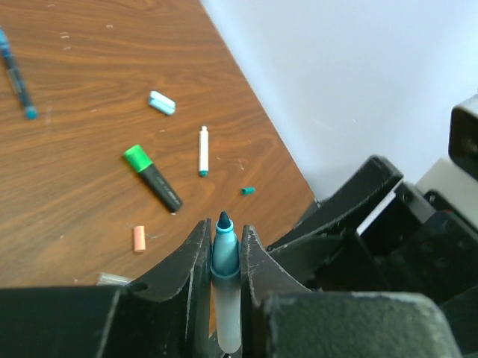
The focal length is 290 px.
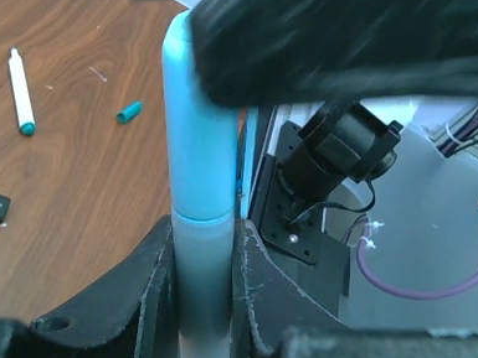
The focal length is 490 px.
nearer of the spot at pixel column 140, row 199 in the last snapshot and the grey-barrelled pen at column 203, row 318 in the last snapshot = grey-barrelled pen at column 203, row 318 in the last snapshot
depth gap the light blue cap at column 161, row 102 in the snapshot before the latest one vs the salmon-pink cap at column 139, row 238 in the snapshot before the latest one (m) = 0.116
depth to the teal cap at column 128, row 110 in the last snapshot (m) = 0.502
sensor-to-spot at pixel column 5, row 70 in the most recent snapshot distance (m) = 0.465
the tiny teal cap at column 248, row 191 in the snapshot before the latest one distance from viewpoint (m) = 0.553
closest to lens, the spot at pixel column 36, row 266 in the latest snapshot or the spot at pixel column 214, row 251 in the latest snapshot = spot at pixel column 214, row 251 in the latest snapshot
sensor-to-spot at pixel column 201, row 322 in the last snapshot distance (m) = 0.127
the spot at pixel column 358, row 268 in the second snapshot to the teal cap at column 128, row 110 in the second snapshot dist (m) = 0.302
